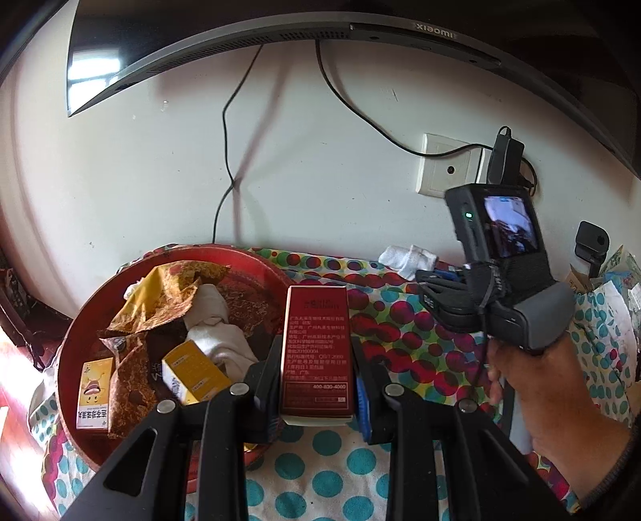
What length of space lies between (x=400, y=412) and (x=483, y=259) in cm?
12.0

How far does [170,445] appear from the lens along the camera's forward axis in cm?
4.6

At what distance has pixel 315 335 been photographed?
9.9 cm

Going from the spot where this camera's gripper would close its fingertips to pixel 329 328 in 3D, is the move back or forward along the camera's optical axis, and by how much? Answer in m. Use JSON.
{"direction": "back", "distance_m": 0.029}

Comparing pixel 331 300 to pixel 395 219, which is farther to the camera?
pixel 395 219

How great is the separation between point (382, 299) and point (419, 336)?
0.07 m

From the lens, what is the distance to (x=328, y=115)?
25.9 centimetres

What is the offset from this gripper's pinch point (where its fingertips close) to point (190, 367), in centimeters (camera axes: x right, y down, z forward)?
(-8.7, 2.8, 1.6)

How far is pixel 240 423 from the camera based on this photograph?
0.06 meters

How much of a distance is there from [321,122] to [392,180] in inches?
4.76

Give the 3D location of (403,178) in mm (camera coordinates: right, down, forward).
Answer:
(116, -130, 297)

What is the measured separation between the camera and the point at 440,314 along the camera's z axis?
5.55 inches

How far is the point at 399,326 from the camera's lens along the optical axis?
0.28m

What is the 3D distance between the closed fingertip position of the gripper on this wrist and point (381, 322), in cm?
17.4

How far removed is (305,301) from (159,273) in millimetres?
206

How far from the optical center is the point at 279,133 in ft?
0.92

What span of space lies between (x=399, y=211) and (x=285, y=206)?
0.536ft

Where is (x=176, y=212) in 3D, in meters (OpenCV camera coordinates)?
(-0.245, -0.112, 0.371)

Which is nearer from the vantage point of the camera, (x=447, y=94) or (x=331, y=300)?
(x=331, y=300)

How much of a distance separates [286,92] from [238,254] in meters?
0.23

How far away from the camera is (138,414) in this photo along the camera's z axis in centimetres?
13.7

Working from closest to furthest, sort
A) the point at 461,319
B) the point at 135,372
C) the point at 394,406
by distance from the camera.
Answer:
the point at 394,406, the point at 461,319, the point at 135,372

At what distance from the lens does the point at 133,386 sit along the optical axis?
14.9cm

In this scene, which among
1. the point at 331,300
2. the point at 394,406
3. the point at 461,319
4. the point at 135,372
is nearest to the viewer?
the point at 394,406

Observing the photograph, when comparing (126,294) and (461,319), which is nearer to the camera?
(461,319)

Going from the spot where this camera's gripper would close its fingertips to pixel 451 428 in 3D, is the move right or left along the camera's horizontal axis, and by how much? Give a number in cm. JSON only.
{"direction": "right", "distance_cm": 4.2}

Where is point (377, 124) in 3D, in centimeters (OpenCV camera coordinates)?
(7.6, -18.8, 25.8)
